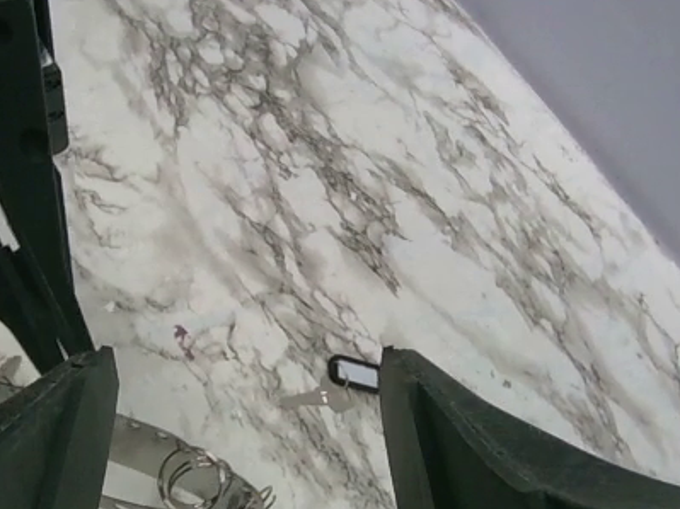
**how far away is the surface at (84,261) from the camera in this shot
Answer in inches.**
Around 16.1 in.

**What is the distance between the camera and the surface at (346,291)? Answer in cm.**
48.5 cm, roughly.

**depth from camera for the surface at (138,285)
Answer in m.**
It's about 0.415 m away.

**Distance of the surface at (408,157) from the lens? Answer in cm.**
59.9 cm or so.

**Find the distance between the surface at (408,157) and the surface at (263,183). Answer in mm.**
My estimate is 151 mm.

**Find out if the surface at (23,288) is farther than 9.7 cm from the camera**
Yes

